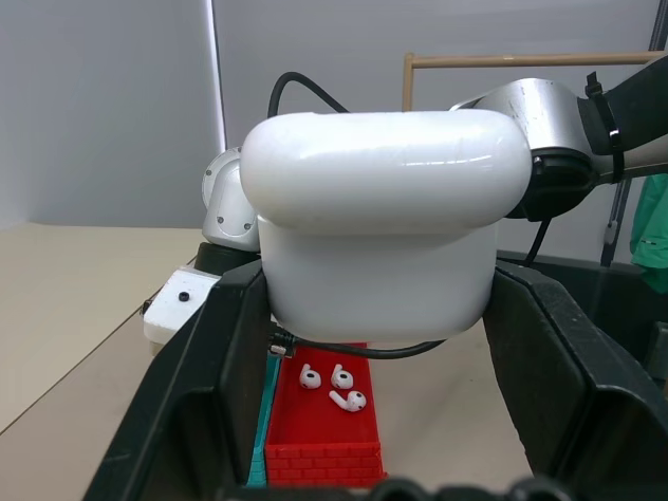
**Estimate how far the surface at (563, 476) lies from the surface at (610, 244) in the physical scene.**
103.8cm

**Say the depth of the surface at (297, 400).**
30.8cm

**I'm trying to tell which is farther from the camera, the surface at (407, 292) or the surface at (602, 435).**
the surface at (407, 292)

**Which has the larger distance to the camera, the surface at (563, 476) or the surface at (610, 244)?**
the surface at (610, 244)

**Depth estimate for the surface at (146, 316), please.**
22.0cm

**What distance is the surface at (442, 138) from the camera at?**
7.2cm

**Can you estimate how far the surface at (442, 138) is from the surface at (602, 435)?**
5.2cm

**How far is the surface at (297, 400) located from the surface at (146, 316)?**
13.7cm

